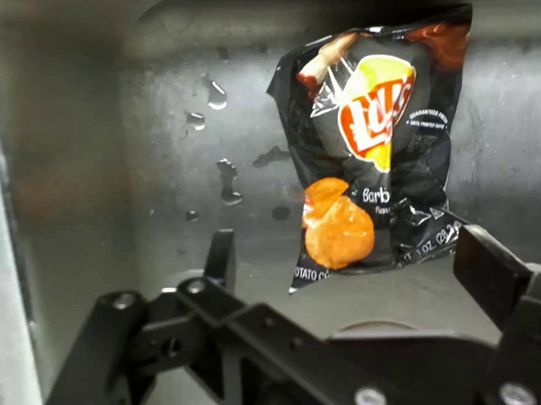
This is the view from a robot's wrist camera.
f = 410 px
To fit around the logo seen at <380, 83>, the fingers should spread 31 mm.
